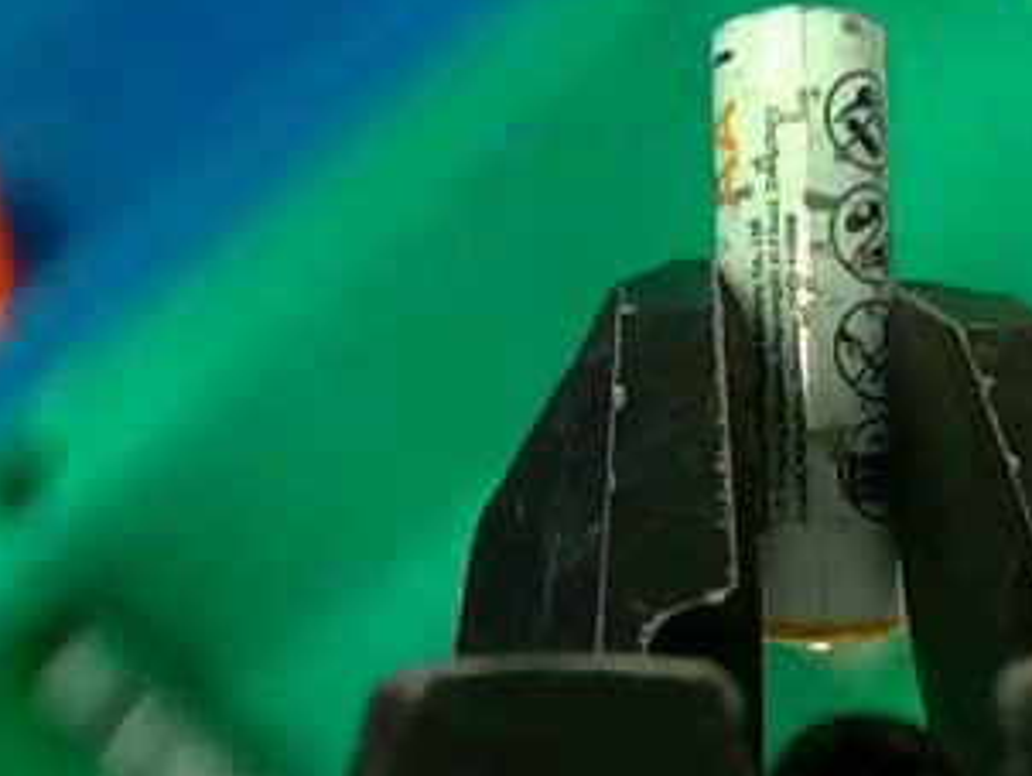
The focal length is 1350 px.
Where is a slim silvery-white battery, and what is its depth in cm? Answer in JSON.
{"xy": [797, 73], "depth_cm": 10.4}
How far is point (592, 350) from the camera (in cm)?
8.7
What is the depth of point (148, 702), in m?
0.171
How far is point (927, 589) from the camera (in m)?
0.086
